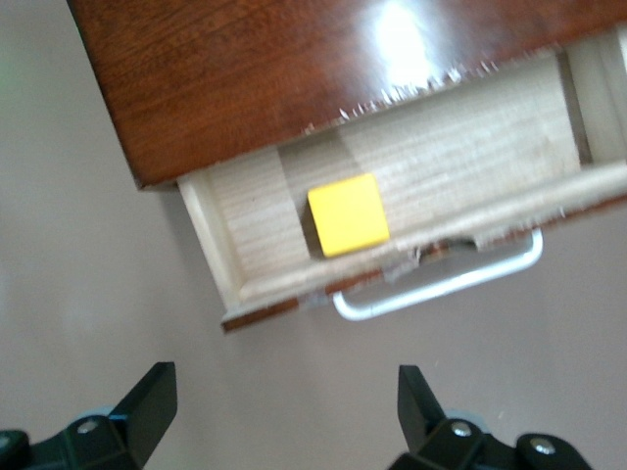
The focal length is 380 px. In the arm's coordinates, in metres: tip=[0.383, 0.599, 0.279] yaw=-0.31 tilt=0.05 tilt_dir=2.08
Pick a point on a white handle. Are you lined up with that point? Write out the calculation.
White handle: at (510, 264)
Spot straight below the gripper: (313, 269)
Error right in the picture ≈ 0.157 m
Error up in the picture ≈ 0.026 m
Picture right, in the arm's axes = (cos(yaw), sin(yaw)) = (cos(-0.31), sin(-0.31)) = (0.952, -0.305)
Picture up, in the arm's axes = (-sin(yaw), cos(yaw)) = (0.305, 0.952)
Move = error right * picture right + error up * picture up = 0.157 * (0.952, -0.305) + 0.026 * (0.305, 0.952) = (0.157, -0.023) m
New position = tip + move = (0.383, 0.599) + (0.157, -0.023) = (0.540, 0.576) m
Length of the move = sqrt(0.157^2 + (-0.023)^2) = 0.159 m
Lined up (within 0.02 m)? 0.159 >= 0.02, so no
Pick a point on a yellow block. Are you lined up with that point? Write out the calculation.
Yellow block: at (347, 206)
Spot straight below the gripper: (313, 269)
Error right in the picture ≈ 0.030 m
Error up in the picture ≈ 0.073 m
Picture right, in the arm's axes = (cos(yaw), sin(yaw)) = (cos(-0.31), sin(-0.31)) = (0.952, -0.305)
Picture up, in the arm's axes = (-sin(yaw), cos(yaw)) = (0.305, 0.952)
Move = error right * picture right + error up * picture up = 0.030 * (0.952, -0.305) + 0.073 * (0.305, 0.952) = (0.051, 0.060) m
New position = tip + move = (0.383, 0.599) + (0.051, 0.060) = (0.434, 0.659) m
Length of the move = sqrt(0.051^2 + 0.060^2) = 0.079 m
Lined up (within 0.02 m)? 0.079 >= 0.02, so no
